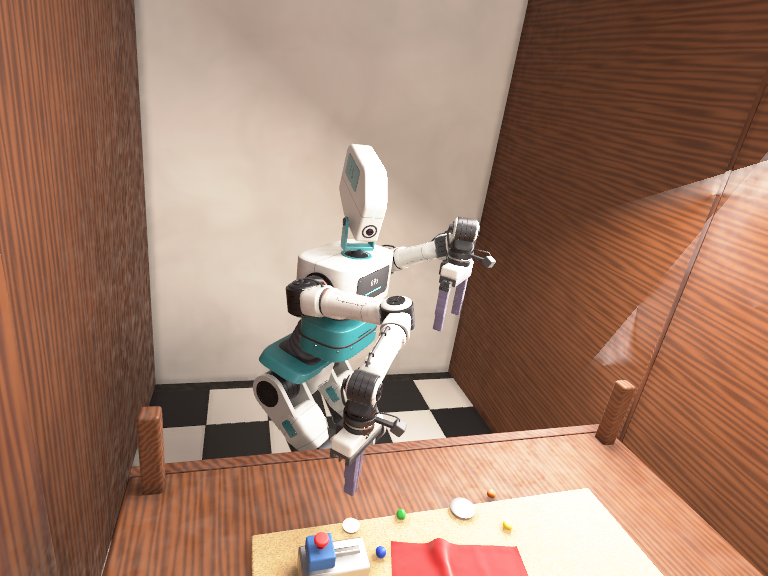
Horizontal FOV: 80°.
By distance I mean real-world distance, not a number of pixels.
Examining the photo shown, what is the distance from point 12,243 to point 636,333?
1786 mm

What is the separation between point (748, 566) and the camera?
3.509 ft

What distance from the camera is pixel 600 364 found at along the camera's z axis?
1780 mm

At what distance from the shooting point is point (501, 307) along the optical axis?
2451mm

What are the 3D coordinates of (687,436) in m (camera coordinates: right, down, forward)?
(0.947, 0.463, 1.434)

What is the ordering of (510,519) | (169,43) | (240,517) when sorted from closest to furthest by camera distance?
(240,517)
(510,519)
(169,43)

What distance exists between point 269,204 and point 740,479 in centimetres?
210.5

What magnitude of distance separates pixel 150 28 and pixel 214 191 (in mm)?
700

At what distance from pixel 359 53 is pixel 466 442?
5.862ft

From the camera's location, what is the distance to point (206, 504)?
40.43 inches

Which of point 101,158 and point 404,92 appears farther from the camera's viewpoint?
point 404,92

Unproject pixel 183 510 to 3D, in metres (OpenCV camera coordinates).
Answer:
(-0.439, 0.487, 1.005)

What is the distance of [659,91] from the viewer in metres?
1.551

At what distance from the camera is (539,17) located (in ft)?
7.159

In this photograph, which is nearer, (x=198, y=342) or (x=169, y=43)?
(x=169, y=43)

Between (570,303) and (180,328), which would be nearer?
(570,303)

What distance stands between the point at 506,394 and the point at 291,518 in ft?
5.277

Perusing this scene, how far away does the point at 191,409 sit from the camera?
235.8 cm

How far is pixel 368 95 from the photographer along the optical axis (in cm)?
223.7

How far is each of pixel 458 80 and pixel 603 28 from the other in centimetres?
71.9

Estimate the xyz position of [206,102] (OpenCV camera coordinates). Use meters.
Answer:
(-0.795, -0.831, 2.059)

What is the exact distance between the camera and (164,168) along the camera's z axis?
2.116m

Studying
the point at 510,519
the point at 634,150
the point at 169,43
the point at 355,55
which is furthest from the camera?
the point at 355,55
